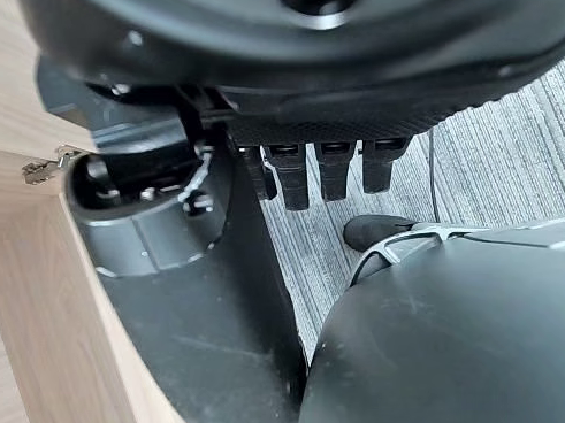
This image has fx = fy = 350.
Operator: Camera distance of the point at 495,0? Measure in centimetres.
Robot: 4.4
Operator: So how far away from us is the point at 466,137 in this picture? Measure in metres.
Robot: 0.566
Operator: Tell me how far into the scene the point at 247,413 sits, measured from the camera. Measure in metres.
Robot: 0.088
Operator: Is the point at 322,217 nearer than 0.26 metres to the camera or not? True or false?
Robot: False.
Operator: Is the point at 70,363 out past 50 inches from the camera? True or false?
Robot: False.
